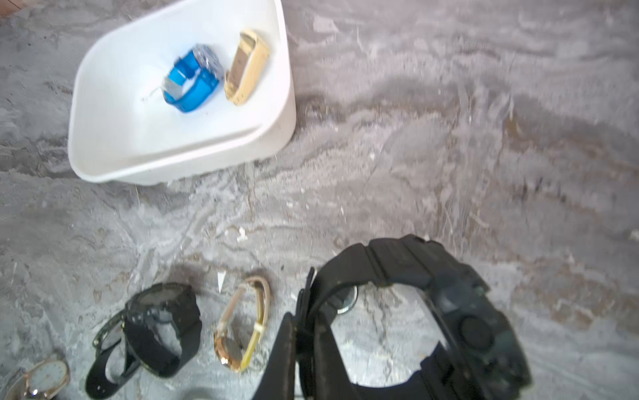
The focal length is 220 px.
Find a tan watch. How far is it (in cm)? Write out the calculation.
Location: (249, 61)
Endpoints: (232, 63), (261, 73)
Size in pixels = sqrt((261 - 232)**2 + (73 - 63)**2) = 31 px
Actual size ~ 3.4 cm
Distance from the camera = focal length * actual size / size in pixels = 220 * 3.4 / 31 = 24.1 cm
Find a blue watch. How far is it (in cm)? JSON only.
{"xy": [191, 92], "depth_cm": 25.6}
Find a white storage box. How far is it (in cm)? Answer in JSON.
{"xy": [134, 140], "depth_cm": 28.7}
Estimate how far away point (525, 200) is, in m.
0.189
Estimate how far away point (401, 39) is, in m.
0.240
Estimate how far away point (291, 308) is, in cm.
22.0
